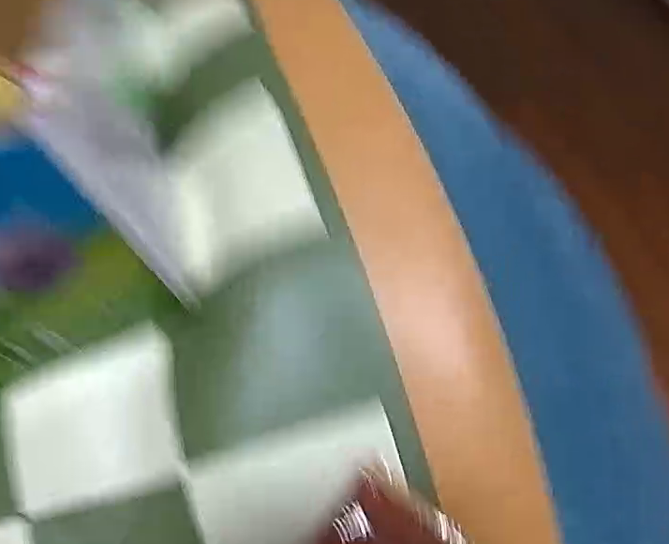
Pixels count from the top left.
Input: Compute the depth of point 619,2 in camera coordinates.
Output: Depth: 1500 mm.
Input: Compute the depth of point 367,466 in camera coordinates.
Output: Depth: 190 mm.
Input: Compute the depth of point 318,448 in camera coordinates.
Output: Depth: 195 mm.
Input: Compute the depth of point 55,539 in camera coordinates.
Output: Depth: 194 mm.
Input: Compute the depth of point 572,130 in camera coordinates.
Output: Depth: 1241 mm.
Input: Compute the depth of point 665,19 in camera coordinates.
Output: Depth: 1453 mm.
